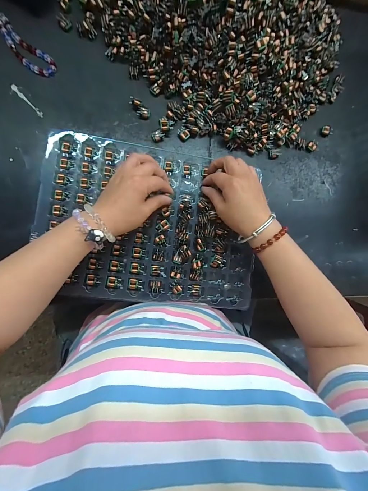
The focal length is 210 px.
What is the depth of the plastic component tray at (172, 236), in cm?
33.2
